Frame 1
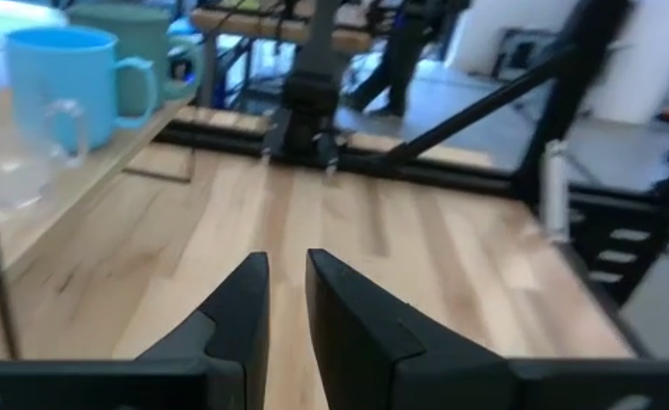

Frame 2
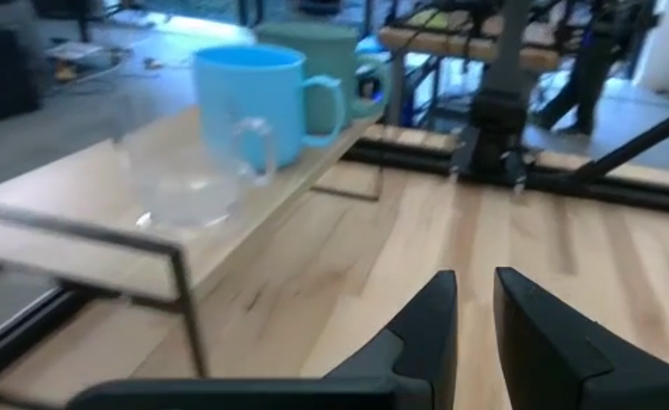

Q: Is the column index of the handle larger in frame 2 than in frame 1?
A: yes
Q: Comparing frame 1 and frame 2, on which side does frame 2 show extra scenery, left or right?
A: left
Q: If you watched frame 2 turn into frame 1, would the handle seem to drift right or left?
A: left
